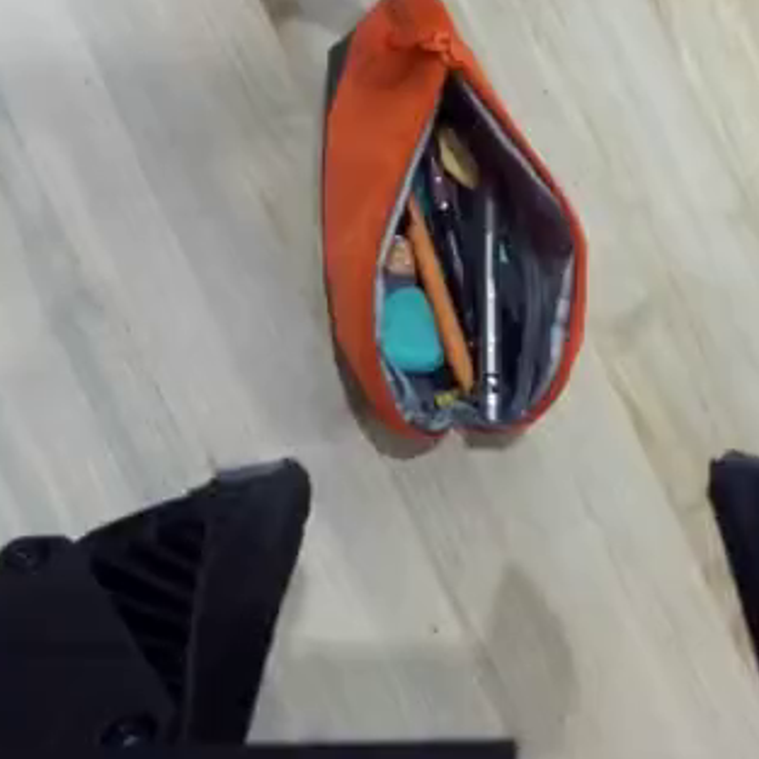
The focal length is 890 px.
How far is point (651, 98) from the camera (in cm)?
53.4
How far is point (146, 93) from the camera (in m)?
0.447
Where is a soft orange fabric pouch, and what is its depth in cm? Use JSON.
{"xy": [403, 66], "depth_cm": 40.0}
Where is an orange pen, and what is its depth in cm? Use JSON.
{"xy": [430, 270], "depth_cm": 42.8}
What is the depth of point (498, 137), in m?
0.395
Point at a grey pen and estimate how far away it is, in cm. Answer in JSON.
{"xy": [488, 343], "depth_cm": 42.6}
